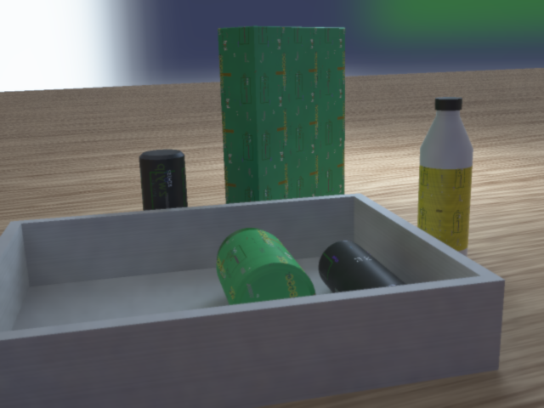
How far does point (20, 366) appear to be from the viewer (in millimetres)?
388

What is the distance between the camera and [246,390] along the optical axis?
429mm

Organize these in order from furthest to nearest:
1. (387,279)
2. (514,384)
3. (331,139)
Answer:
(331,139)
(387,279)
(514,384)

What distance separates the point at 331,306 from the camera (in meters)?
0.429

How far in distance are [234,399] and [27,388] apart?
13.7 centimetres

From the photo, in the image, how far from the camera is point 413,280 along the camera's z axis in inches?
23.00

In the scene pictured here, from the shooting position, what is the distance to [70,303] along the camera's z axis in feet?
2.019

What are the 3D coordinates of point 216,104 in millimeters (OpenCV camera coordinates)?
(-264, -469, 2877)

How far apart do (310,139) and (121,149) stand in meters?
0.917

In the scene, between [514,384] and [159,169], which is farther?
[159,169]

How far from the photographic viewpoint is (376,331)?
442 mm

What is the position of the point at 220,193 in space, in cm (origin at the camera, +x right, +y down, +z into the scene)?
(-9.2, -1.9, 108.9)

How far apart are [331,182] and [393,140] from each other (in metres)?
0.814

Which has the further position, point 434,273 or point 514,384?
point 434,273

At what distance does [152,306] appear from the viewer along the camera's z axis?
23.78 inches

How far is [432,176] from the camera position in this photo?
0.689 meters

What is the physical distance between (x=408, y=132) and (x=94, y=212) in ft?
3.597

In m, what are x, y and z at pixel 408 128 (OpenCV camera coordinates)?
(0.421, -0.232, 1.873)

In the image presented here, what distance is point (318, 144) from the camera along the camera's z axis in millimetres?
842

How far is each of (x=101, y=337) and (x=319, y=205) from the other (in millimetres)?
373

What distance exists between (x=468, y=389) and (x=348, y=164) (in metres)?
0.906

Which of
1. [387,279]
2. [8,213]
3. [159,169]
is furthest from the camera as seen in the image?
[8,213]

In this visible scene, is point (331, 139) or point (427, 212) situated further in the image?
point (331, 139)
